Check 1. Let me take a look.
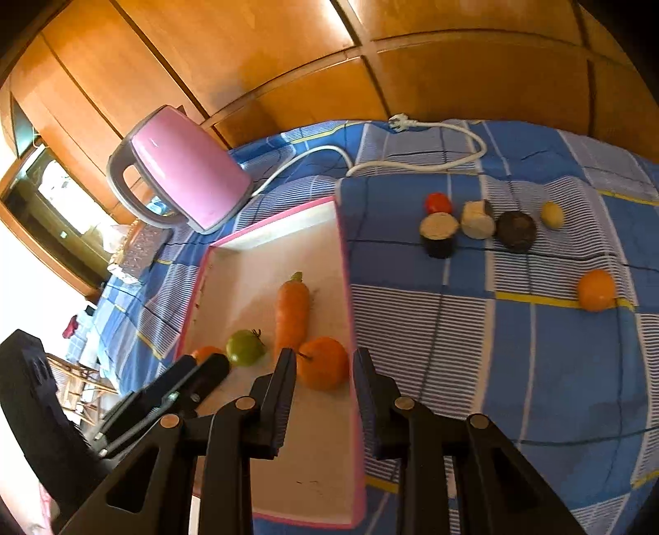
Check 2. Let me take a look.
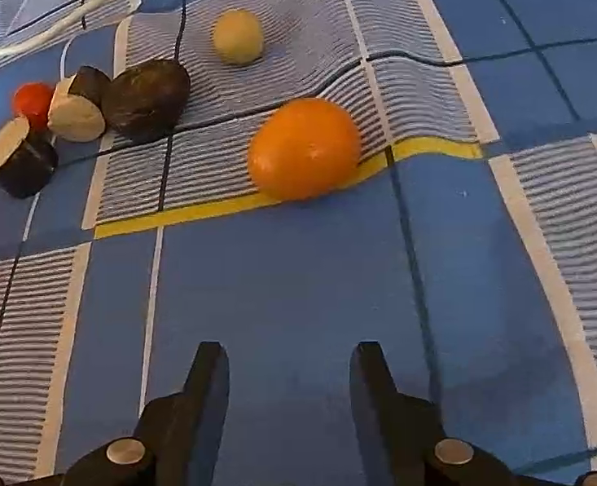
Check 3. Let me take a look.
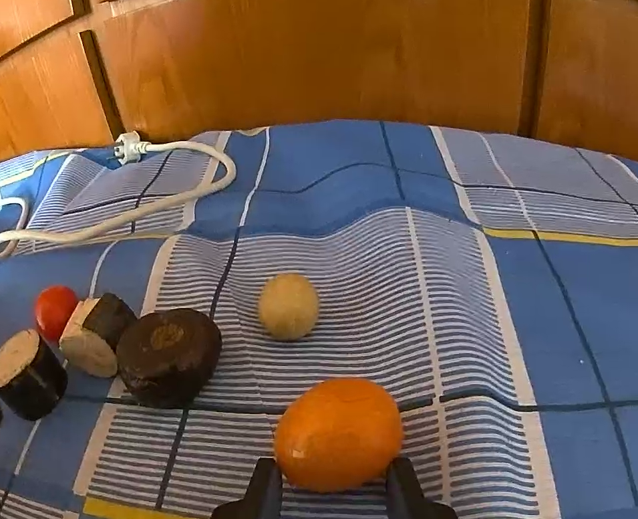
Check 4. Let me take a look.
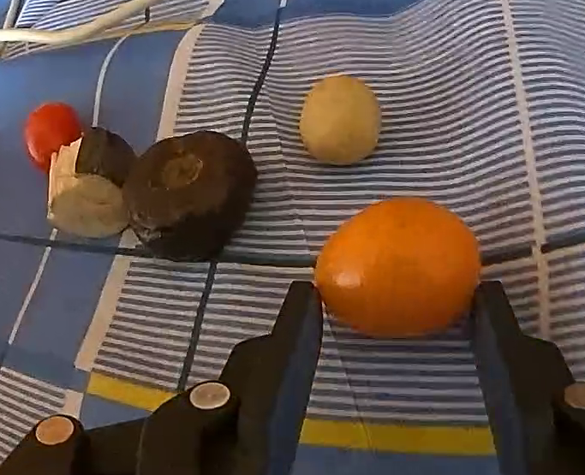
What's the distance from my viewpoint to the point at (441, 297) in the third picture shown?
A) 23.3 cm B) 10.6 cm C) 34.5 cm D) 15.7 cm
D) 15.7 cm

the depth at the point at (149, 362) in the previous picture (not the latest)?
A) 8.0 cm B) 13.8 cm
B) 13.8 cm

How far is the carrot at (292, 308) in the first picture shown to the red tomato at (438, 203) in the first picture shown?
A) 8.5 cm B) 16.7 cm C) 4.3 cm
B) 16.7 cm

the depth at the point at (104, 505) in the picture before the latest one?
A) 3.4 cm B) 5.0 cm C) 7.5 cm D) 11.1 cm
D) 11.1 cm

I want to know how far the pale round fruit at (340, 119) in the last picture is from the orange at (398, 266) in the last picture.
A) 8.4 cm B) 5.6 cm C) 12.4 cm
B) 5.6 cm

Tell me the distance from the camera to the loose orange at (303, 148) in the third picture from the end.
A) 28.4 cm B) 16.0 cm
B) 16.0 cm

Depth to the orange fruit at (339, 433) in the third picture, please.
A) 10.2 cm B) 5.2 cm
A) 10.2 cm

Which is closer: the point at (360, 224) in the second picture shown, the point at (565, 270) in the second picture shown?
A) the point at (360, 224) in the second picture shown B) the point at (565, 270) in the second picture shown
B) the point at (565, 270) in the second picture shown

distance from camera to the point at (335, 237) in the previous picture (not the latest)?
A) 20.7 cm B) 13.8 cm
A) 20.7 cm

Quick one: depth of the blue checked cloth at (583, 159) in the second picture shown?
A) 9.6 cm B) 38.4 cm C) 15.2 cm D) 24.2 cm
C) 15.2 cm

